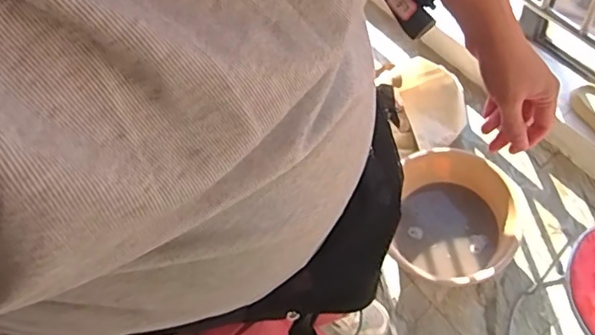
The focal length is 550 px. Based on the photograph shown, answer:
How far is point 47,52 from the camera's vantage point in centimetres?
18.4

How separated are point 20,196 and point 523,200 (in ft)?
4.801

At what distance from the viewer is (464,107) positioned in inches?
63.30

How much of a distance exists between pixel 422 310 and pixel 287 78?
1.234 metres

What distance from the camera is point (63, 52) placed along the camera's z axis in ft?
0.613

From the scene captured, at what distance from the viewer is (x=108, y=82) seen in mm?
198

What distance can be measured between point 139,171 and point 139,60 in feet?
0.136

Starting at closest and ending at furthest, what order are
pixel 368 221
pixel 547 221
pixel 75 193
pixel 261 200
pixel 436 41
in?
pixel 75 193 → pixel 261 200 → pixel 368 221 → pixel 547 221 → pixel 436 41

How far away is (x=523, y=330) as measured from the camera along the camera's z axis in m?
1.292

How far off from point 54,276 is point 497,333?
1275 mm

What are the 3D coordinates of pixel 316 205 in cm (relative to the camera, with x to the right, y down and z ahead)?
(1.4, 2.4, 36.3)

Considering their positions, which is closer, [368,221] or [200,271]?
[200,271]

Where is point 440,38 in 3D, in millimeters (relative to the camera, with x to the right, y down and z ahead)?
(480, -433, 1749)

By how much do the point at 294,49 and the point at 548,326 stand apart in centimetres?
128.0

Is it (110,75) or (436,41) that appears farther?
(436,41)

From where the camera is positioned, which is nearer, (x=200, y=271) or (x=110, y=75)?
(x=110, y=75)

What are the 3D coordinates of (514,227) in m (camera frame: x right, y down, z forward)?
(0.540, 0.150, 1.327)

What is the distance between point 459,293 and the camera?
4.491 ft

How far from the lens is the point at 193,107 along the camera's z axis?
214 millimetres

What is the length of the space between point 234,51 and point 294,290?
323 mm

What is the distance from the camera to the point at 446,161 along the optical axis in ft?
4.902

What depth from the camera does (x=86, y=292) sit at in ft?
1.070

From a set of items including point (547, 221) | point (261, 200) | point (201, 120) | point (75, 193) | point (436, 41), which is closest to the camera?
point (75, 193)
